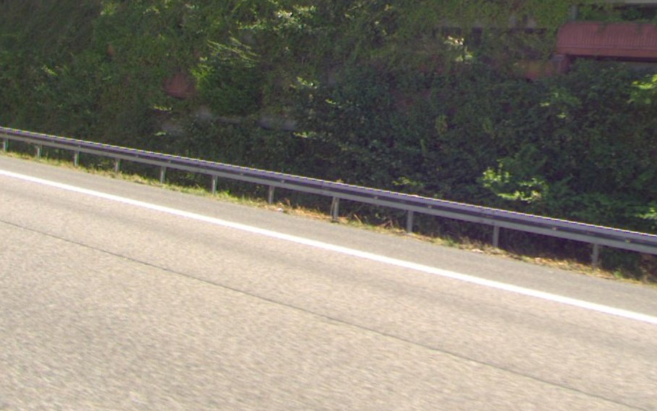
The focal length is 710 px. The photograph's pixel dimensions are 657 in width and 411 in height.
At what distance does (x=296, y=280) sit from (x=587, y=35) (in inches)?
430

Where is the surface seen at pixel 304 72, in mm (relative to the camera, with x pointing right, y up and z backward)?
(-666, 3744, -20937)

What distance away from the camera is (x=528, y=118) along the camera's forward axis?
52.5ft

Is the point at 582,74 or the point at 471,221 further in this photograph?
the point at 582,74

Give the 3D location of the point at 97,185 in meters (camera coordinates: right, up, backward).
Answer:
(-5.20, 0.46, -17.28)

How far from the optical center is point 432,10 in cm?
1839

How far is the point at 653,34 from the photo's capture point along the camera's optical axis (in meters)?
14.8

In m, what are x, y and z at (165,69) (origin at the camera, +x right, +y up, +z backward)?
(-5.37, 4.42, -24.75)

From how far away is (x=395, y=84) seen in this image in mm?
19061

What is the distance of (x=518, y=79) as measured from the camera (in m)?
16.8

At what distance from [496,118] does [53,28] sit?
19999mm

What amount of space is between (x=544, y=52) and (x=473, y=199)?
3914 millimetres

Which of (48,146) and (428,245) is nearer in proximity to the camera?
(428,245)

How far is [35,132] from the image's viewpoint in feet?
92.3

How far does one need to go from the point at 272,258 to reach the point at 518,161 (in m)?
8.10

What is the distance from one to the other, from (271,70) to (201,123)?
2.80 metres

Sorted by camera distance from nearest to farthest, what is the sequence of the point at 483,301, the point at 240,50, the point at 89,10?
the point at 483,301 → the point at 240,50 → the point at 89,10

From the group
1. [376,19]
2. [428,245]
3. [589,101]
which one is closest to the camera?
[428,245]

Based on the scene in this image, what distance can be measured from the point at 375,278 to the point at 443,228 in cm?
769

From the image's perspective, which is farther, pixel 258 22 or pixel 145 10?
pixel 145 10

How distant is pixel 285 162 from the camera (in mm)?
19988

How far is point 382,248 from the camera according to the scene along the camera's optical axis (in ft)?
39.4

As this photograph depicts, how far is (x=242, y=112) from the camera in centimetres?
2206
